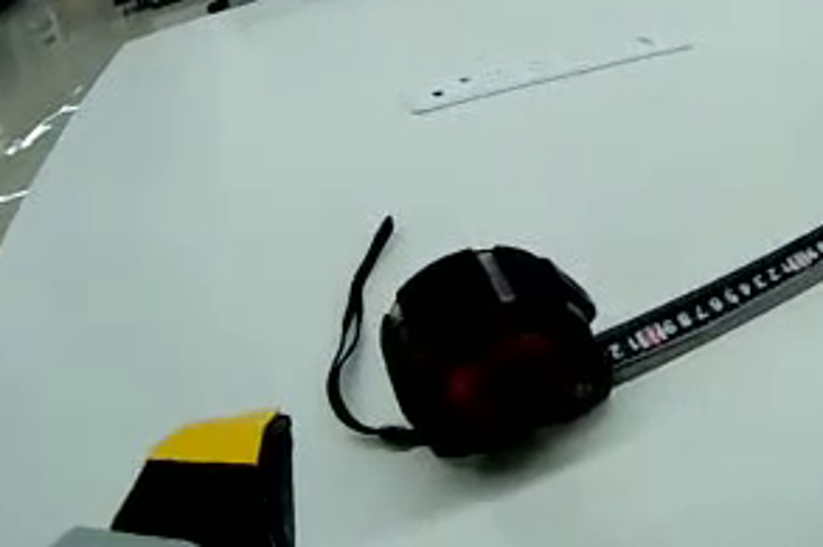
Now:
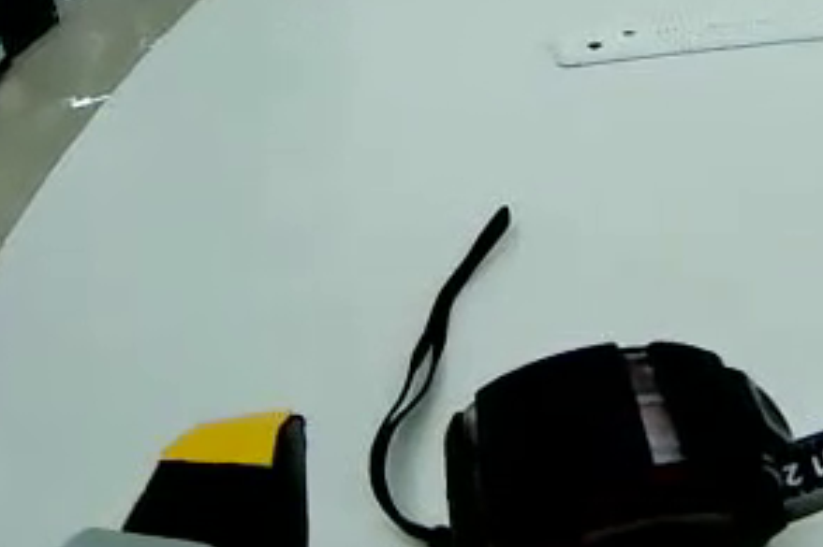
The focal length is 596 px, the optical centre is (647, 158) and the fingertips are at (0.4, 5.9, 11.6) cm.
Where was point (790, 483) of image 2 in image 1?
[615, 357]
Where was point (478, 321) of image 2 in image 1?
[385, 294]
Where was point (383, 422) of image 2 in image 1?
[333, 364]
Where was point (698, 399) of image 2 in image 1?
[530, 271]
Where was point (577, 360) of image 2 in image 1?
[461, 258]
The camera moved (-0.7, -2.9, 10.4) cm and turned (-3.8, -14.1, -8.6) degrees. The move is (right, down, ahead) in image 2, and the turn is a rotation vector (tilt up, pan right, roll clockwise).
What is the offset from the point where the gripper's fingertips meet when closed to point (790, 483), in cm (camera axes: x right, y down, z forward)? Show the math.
Same point in image 1: (615, 357)
Lens distortion: too large to triangulate
Depth ≈ 16.8 cm
Right of the camera ≈ 4.7 cm
Down from the camera ≈ 10.5 cm
Offset = (right, down, depth) - fingertips = (4.7, 10.5, 16.8) - (0.4, 5.9, 11.6) = (4.3, 4.6, 5.2) cm
Between the fingers? no
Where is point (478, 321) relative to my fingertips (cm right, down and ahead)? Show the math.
Same point in image 1: (385, 294)
Lens distortion: significant, but it mostly cancels in the depth
Corrected for the turn = (385, 294) rotated by (3.8, 14.1, 8.6) degrees = (535, 218)
Shift in y = 218 - 321 = -103 px
Pixels from centre = 218 - 158 = 60 px
Depth = (focal length * move down - pixels from centre * move ahead) / shift = (596 * (-2.9) - 60 * 10.4) / (-103) = (-1728.4 - 624) / (-103) = -2352.4 / (-103) = 22.8 cm
Right of the camera ≈ -6.8 cm
Down from the camera ≈ 6.6 cm
Offset = (right, down, depth) - fingertips = (-6.8, 6.6, 22.8) - (0.4, 5.9, 11.6) = (-7.2, 0.7, 11.2) cm
Between the fingers? no
